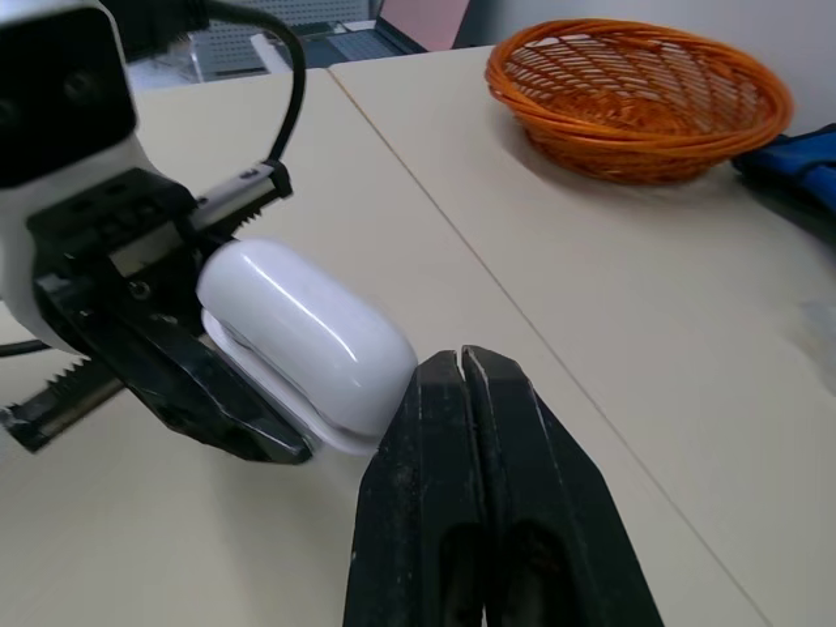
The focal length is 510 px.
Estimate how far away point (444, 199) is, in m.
0.444
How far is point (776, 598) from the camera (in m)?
0.241
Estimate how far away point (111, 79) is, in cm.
12.6
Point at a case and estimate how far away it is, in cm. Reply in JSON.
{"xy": [306, 333], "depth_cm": 9.4}
